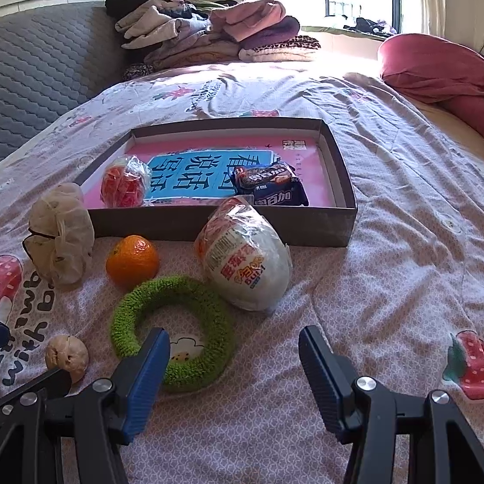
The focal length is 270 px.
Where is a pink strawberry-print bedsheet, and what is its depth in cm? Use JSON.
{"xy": [440, 262], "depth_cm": 18.3}
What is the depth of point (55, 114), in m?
0.718
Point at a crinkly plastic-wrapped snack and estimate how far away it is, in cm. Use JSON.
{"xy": [244, 259], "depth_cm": 14.5}
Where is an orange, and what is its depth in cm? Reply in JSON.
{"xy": [133, 259], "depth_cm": 17.5}
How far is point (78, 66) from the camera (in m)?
0.758
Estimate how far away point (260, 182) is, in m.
0.214
